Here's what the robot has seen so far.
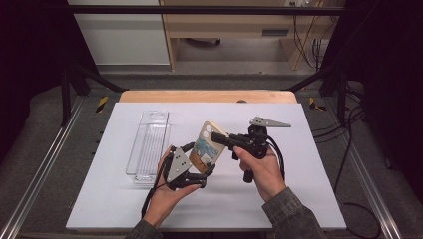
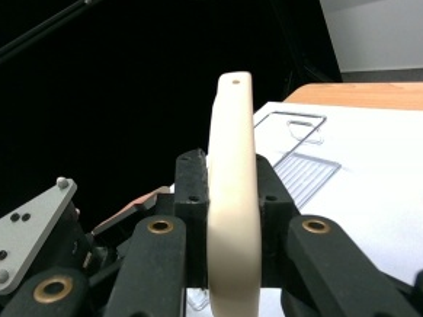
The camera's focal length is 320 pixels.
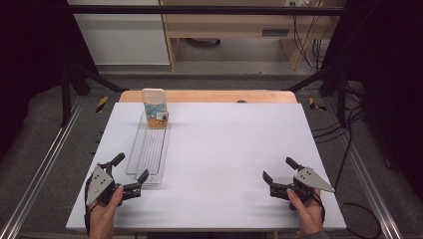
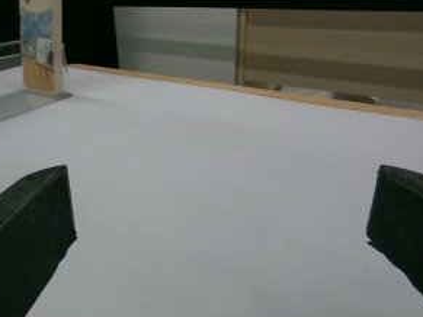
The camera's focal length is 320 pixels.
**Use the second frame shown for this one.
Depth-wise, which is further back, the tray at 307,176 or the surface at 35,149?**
The surface at 35,149

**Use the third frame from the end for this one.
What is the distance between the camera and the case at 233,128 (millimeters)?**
104 mm

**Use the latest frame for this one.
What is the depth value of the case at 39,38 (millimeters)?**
418 mm

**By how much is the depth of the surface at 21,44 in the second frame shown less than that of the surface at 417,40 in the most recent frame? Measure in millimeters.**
269 mm

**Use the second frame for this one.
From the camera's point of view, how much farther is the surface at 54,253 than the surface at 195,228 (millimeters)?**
79 mm

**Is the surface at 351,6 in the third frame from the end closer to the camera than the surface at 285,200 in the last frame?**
No

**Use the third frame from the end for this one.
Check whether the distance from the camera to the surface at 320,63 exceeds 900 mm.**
Yes

